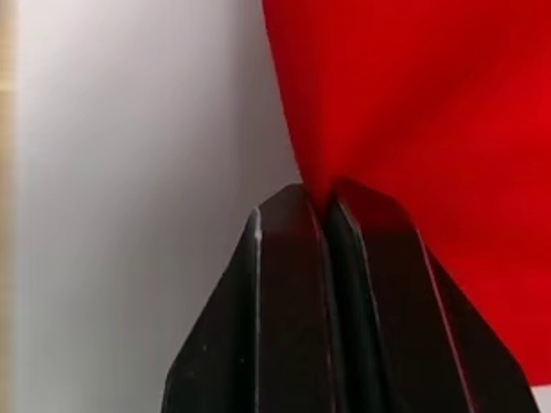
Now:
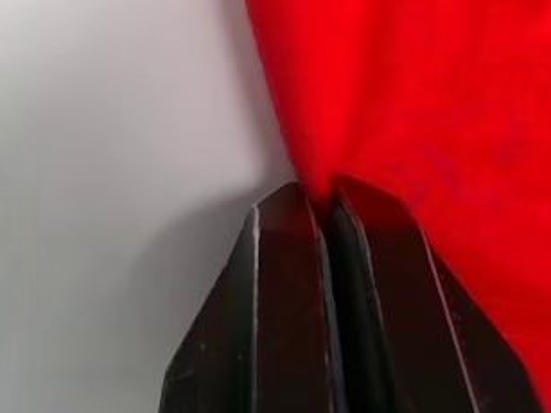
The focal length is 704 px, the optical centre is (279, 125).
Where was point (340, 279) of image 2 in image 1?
on the gripper
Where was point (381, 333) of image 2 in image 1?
on the gripper
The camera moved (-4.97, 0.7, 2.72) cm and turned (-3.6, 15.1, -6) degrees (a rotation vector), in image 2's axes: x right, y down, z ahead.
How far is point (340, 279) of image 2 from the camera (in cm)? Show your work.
Same point in image 1: it moves with the camera, so can't triangulate
Estimated depth ≈ 7.3 cm
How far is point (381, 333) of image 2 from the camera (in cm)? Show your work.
Same point in image 1: it moves with the camera, so can't triangulate
Estimated depth ≈ 6.4 cm
